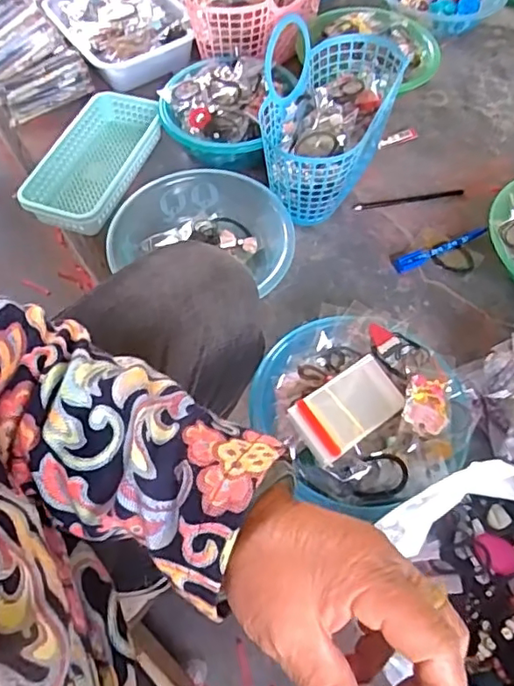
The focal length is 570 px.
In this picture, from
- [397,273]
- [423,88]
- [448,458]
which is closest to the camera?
[448,458]

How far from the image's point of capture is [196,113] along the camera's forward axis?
850 mm

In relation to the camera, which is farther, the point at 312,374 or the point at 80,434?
the point at 312,374

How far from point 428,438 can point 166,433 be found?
374mm

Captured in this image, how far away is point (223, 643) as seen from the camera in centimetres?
75.0

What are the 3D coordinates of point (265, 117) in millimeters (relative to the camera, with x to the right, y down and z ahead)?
(12, -305, 754)

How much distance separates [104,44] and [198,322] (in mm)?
720

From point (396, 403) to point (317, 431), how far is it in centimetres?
9.6

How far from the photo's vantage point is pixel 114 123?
0.93m

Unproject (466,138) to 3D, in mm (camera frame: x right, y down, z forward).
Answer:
(349, -342, 943)

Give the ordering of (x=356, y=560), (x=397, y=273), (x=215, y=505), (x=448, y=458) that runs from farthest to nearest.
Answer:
(x=397, y=273) > (x=448, y=458) > (x=215, y=505) > (x=356, y=560)

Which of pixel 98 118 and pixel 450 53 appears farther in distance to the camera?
pixel 450 53

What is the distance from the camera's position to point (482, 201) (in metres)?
0.86

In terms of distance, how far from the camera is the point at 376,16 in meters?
0.96

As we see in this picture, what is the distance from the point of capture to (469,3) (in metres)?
1.05

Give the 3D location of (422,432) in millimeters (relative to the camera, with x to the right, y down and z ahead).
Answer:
(166, 88, 593)

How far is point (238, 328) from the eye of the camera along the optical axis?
0.52 meters

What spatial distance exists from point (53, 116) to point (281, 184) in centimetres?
45.2

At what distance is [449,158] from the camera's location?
0.92 m

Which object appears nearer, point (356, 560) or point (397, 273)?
point (356, 560)

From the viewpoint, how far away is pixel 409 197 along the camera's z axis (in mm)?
873

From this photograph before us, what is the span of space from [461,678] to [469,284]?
638 mm

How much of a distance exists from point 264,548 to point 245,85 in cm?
77.0
